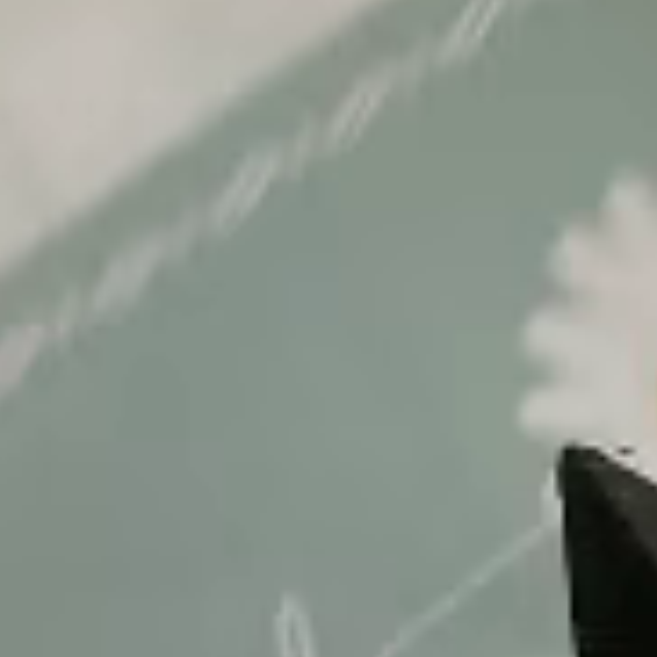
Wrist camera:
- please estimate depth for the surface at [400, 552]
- 44.2 cm
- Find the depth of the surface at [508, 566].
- 45.0 cm
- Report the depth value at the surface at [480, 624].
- 45.0 cm
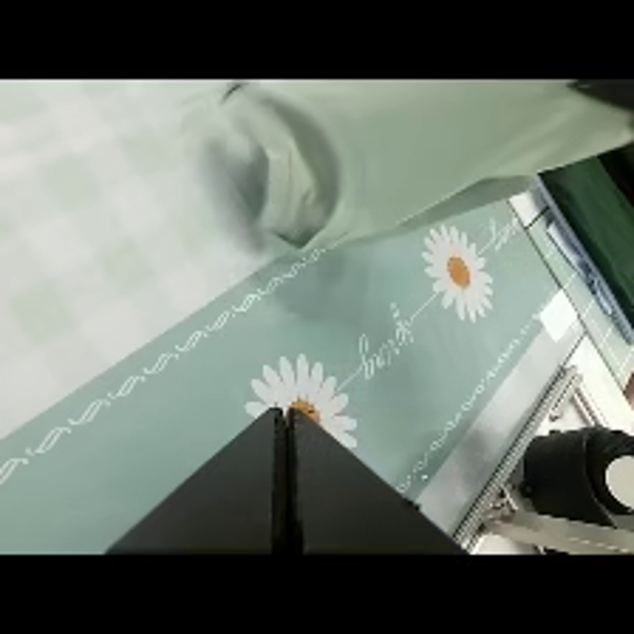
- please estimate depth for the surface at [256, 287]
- 60.7 cm
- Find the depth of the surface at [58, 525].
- 44.3 cm
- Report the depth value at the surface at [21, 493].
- 43.6 cm
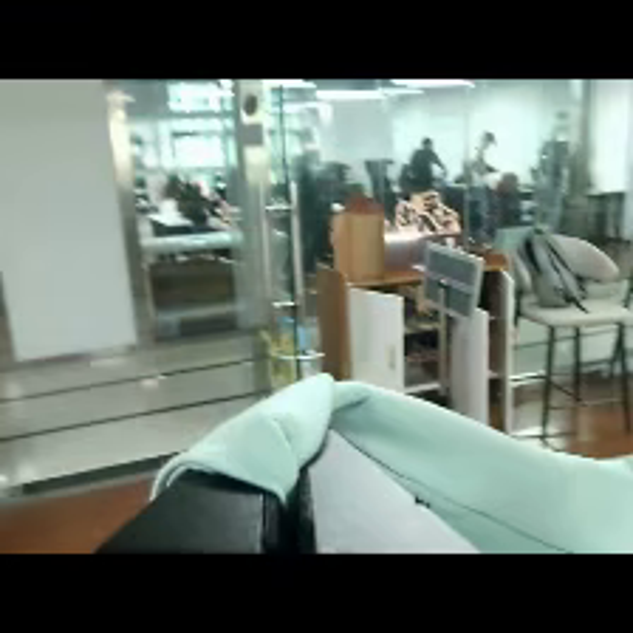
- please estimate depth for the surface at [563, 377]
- 312.7 cm
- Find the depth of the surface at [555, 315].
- 271.3 cm
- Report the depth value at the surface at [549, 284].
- 276.5 cm
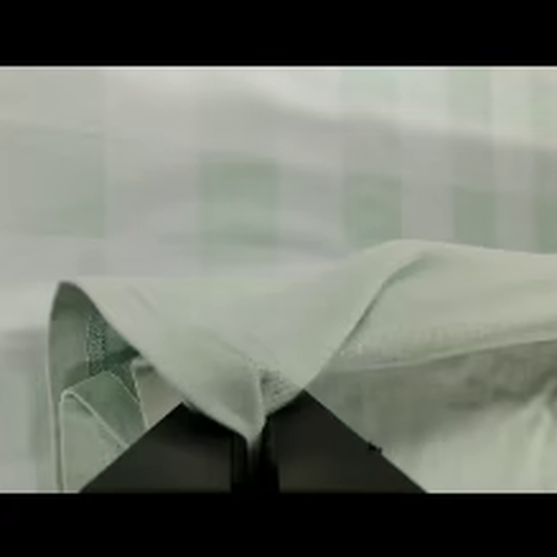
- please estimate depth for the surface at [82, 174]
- 22.9 cm
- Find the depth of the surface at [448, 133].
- 34.9 cm
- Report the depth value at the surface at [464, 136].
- 35.6 cm
